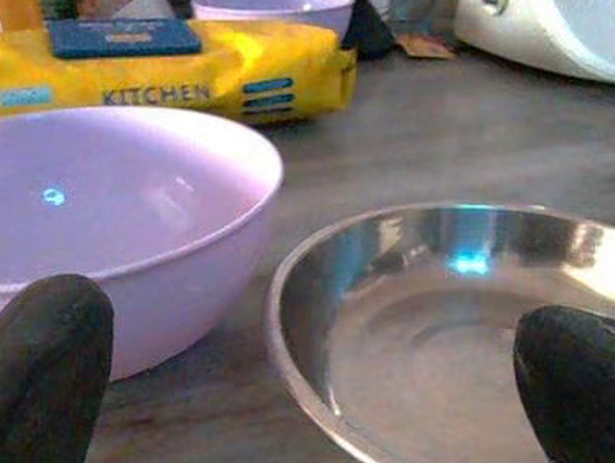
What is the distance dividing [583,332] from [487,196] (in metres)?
0.253

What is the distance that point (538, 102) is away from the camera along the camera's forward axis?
19.22 inches

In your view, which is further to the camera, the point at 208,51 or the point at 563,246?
the point at 208,51

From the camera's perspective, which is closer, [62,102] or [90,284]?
[90,284]

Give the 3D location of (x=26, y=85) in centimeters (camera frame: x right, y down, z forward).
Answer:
(-15.1, -7.8, 33.3)

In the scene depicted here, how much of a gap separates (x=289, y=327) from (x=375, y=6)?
52.7 cm

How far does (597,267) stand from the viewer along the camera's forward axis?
230mm

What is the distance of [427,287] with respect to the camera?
9.19 inches

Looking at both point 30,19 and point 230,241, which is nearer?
point 230,241

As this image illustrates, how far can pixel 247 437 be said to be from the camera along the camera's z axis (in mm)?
175

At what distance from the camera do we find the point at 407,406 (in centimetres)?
18.7

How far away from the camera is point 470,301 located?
9.08 inches

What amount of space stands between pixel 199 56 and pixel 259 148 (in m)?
0.186

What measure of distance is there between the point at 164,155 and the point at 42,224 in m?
0.054

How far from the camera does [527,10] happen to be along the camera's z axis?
49.2cm

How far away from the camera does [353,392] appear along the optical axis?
7.38 inches

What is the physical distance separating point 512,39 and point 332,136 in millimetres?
223

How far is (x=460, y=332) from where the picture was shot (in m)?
0.219

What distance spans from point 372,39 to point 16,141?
0.432 metres

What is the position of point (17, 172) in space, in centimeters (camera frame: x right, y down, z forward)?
(-11.2, -2.3, 23.6)

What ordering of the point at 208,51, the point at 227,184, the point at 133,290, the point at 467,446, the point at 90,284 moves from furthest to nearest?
the point at 208,51 > the point at 227,184 > the point at 467,446 > the point at 133,290 > the point at 90,284

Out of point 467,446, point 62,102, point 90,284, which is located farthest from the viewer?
point 62,102

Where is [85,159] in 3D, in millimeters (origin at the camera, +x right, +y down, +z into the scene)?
(-89, -29, 247)
